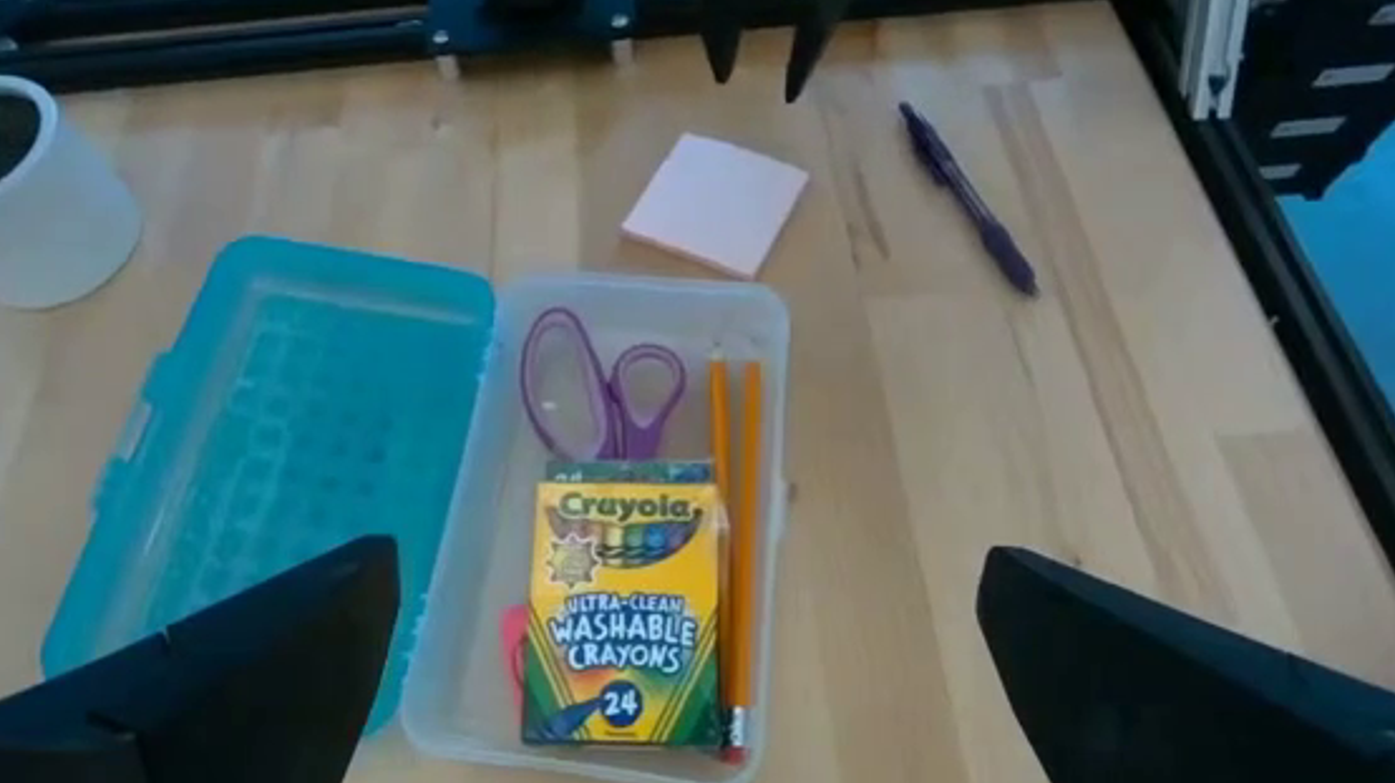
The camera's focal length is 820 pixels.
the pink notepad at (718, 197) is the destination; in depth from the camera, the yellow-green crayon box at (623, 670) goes farther
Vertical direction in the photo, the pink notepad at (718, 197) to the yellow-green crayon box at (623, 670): down.
